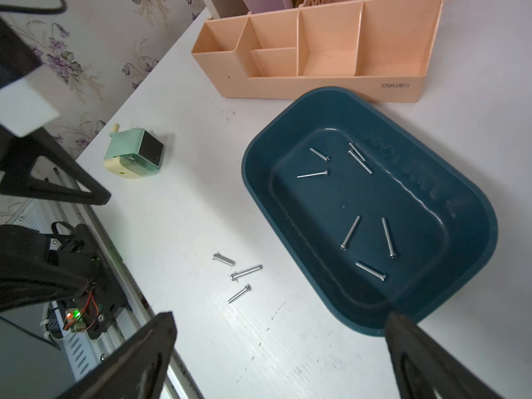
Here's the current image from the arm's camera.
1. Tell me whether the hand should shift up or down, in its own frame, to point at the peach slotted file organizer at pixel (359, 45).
The gripper should go up.
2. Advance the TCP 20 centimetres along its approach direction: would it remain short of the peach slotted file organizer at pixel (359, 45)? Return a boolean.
True
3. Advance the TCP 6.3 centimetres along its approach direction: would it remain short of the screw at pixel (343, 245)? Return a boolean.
True
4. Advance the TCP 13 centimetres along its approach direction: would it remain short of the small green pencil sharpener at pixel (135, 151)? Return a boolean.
True
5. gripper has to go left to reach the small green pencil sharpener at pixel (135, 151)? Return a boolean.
True
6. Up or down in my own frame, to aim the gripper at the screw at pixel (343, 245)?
It's down in the gripper's frame.
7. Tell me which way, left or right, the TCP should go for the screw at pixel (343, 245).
It's right for the screw at pixel (343, 245).
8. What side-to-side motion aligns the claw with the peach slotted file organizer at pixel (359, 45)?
0.104 metres right or so.
